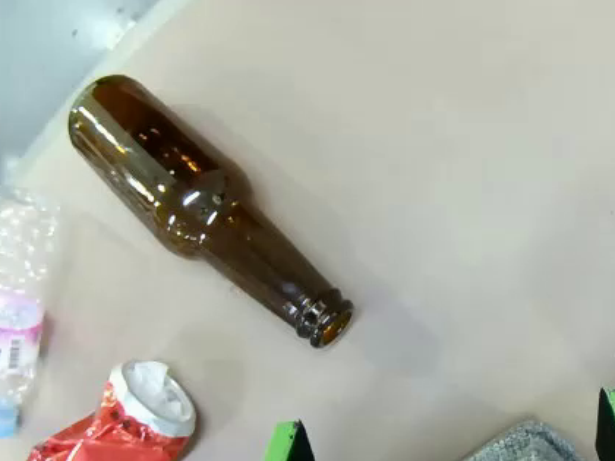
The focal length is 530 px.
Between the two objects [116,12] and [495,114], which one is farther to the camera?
[116,12]

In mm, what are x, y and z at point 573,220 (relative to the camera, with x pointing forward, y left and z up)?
(216, -118, 6)

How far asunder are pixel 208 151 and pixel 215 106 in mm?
46

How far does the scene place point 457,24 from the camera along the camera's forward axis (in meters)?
0.254

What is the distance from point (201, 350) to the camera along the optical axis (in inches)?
10.62

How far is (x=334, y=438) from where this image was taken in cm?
23.6

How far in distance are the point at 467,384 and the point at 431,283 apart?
49 mm

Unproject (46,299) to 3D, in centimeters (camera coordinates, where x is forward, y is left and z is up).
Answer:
(32.0, 17.4, -4.1)

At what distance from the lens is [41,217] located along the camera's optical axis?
0.306m

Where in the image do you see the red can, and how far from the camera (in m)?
(103, 454), 0.236 m

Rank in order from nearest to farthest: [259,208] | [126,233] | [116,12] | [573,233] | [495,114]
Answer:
[573,233]
[495,114]
[259,208]
[126,233]
[116,12]

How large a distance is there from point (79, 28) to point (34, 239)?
1.817m

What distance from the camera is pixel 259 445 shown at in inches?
9.79

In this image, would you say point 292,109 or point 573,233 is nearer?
point 573,233

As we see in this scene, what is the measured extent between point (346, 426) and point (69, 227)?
21.6cm

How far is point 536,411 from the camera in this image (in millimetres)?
205

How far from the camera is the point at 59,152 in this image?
0.341 meters

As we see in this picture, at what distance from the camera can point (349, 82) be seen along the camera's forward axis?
0.269m
